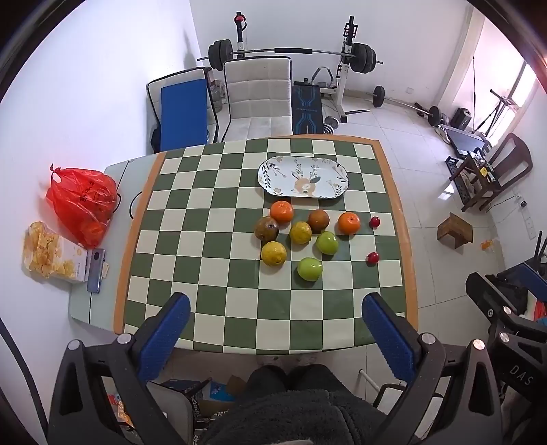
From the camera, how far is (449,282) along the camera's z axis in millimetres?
1186

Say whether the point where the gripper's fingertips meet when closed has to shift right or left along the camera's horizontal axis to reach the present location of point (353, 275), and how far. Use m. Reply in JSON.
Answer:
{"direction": "right", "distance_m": 0.210}

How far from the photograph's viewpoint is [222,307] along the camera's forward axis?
1.636 ft

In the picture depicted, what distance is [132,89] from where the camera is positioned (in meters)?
0.798

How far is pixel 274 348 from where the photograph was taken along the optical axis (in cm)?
45.6

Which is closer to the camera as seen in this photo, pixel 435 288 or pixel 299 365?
pixel 299 365

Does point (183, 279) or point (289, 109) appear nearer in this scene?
point (183, 279)

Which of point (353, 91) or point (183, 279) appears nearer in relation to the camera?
point (183, 279)

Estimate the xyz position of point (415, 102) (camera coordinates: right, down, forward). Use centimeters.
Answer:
(193.9, -178.8, 198.2)

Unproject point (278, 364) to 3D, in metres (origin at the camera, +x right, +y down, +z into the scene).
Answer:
(0.021, 0.757, 1.033)

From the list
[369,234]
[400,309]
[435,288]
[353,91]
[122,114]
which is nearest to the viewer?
[400,309]

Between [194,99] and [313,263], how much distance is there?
1.138 meters

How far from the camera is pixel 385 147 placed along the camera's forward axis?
1732mm

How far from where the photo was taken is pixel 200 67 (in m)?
0.920

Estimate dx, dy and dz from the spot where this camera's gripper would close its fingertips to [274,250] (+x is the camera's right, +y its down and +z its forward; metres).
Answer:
(0.000, 0.010, 0.378)

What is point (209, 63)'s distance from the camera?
1.669 meters

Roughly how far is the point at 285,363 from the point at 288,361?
0.020m

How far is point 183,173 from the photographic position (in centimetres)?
67.8

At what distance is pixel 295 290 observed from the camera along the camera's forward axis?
1.679ft

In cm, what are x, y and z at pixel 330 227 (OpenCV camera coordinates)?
(15.8, -1.4, 57.9)

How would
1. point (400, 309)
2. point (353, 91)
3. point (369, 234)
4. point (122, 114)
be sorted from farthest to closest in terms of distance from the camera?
point (353, 91) → point (122, 114) → point (369, 234) → point (400, 309)

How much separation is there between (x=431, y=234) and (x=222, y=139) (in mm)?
1708

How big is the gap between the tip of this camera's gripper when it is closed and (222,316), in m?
0.422

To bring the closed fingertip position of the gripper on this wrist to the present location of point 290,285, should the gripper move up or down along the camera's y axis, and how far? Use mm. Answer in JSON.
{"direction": "down", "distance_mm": 101}

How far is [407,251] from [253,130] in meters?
1.090

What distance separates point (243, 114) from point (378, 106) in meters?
1.829

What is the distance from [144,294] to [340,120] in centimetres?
219.5
